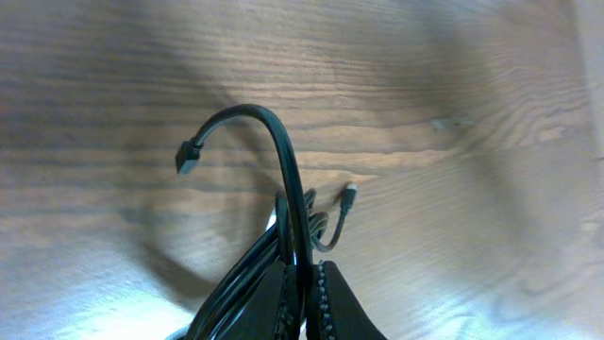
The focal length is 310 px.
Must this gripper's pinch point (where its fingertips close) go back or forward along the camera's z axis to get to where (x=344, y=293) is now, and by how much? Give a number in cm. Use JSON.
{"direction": "back", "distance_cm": 2.4}

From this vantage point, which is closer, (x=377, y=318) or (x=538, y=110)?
(x=377, y=318)

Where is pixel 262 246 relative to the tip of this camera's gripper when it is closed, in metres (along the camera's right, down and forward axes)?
(-0.024, 0.012, 0.089)

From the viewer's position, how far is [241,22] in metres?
0.233

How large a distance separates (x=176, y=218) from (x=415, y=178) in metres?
0.239

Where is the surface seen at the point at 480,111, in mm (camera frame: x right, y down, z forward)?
(236, -78, 408)

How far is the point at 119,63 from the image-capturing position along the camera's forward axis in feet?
0.614

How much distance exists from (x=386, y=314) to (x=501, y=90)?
0.365 meters

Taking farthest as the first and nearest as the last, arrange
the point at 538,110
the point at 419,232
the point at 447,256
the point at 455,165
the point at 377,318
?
the point at 538,110, the point at 455,165, the point at 447,256, the point at 419,232, the point at 377,318

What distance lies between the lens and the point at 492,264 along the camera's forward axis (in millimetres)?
389

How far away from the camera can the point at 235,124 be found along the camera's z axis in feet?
0.735

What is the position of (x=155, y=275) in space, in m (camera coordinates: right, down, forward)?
(-0.092, 0.064, 0.187)

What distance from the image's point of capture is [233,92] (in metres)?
0.225

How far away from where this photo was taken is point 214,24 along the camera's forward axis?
0.222 meters

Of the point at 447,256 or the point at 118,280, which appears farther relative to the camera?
the point at 447,256

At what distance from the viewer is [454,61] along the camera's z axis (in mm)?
386

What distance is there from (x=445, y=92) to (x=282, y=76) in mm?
224

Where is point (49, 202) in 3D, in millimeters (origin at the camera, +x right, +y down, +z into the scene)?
(-137, 17, 163)

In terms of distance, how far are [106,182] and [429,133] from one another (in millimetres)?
310

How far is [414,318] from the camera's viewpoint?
30.5 centimetres

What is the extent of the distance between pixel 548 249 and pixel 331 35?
0.479m

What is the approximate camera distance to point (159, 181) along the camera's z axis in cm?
19.3

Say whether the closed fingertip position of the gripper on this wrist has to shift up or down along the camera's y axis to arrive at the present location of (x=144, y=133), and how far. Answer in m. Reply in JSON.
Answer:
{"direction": "up", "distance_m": 0.057}

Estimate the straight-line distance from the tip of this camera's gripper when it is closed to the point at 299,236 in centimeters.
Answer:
1.3

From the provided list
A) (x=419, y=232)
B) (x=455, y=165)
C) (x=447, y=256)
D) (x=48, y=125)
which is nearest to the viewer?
(x=48, y=125)

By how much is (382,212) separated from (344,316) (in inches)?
9.54

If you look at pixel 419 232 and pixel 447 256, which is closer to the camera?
pixel 419 232
